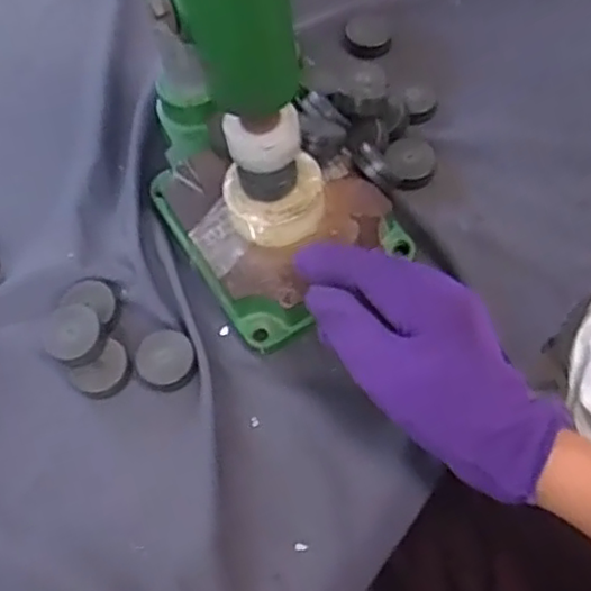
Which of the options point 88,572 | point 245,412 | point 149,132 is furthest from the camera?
point 149,132

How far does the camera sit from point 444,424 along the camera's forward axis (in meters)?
0.35

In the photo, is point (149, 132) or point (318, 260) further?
point (149, 132)

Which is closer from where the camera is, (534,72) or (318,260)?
(318,260)

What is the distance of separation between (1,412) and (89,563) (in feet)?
0.34

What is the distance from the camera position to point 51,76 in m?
0.54

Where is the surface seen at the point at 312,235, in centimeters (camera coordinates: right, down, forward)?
(1.0, -3.5, 43.2)

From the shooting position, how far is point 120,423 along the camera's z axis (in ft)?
1.35

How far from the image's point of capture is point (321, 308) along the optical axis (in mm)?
372

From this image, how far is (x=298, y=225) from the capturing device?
41.5 centimetres

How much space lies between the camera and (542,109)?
483 mm

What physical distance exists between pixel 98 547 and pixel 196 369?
10.4cm

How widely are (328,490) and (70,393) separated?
0.512 ft

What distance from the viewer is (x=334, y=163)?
450 millimetres

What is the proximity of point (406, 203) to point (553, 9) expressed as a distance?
209 millimetres

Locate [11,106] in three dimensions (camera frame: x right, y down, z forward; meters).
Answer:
(-0.203, -0.136, 0.537)

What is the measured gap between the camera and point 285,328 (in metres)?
0.43

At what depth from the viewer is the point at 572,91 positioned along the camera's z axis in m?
0.49

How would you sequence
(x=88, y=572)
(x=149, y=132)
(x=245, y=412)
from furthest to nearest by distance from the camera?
(x=149, y=132) → (x=245, y=412) → (x=88, y=572)

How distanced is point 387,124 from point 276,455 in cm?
22.3

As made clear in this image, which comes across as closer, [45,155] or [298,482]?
[298,482]

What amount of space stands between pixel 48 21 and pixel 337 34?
0.721 ft

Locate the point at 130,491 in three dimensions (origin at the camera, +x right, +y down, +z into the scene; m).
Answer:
(-0.086, 0.103, 0.393)
